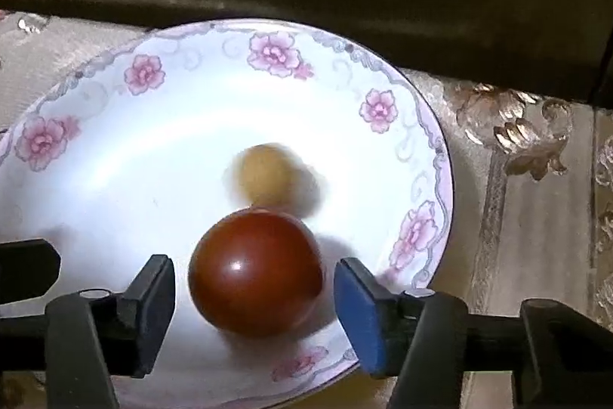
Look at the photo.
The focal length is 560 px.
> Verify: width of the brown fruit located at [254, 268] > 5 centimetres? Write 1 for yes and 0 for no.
0
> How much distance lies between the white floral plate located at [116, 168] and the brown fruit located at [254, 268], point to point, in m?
0.11 metres
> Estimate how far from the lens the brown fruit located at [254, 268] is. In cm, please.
15 centimetres
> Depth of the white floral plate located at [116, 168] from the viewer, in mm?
236 millimetres
